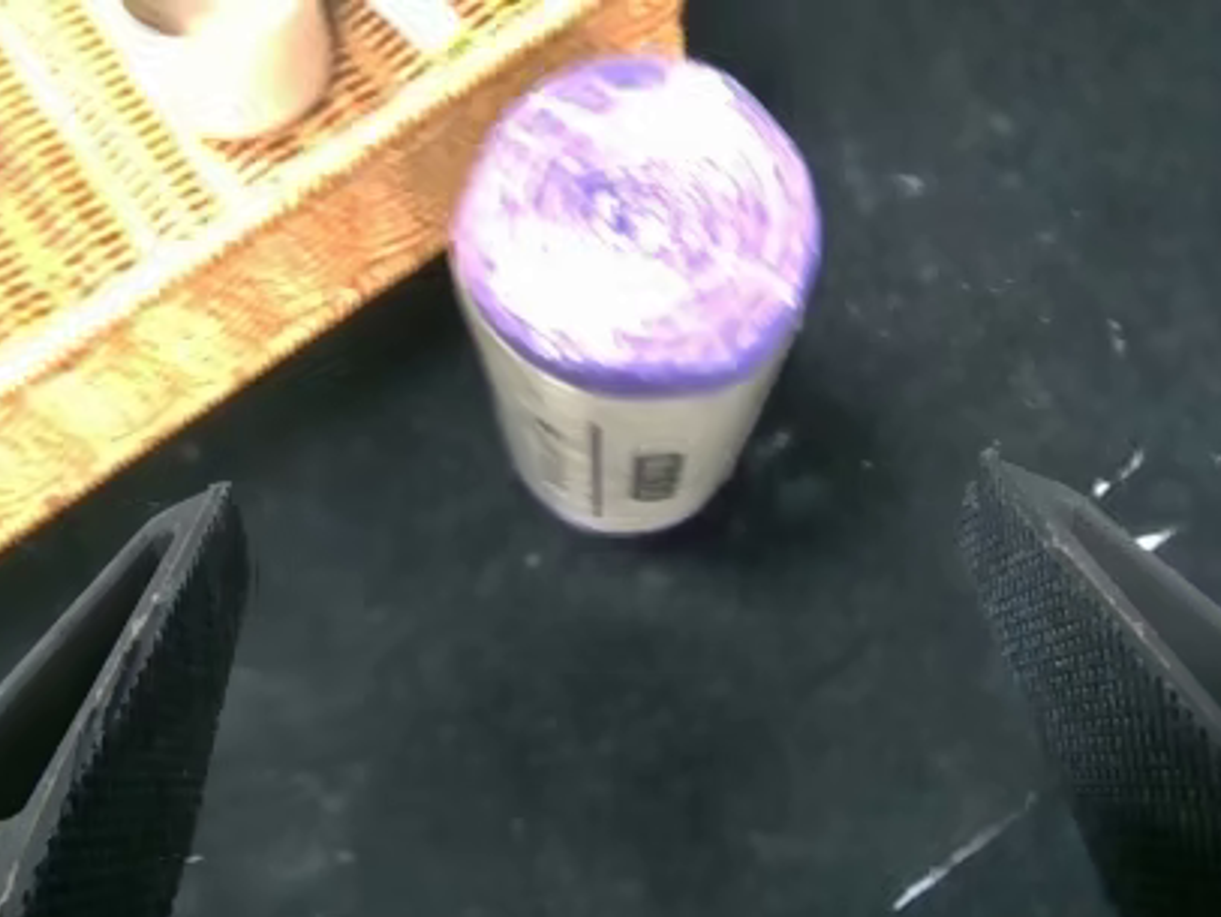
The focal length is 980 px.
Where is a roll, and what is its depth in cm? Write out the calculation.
Location: (636, 296)
Opposite edges: (458, 210), (781, 364)
Size in the image = sqrt((781 - 458)**2 + (364 - 210)**2) = 358 px
Real size ~ 6.3 cm
Distance from the camera = focal length * real size / size in the image = 980 * 6.3 / 358 = 17.2 cm
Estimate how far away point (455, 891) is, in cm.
25.2
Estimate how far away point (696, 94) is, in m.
0.17
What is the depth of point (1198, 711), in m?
0.08
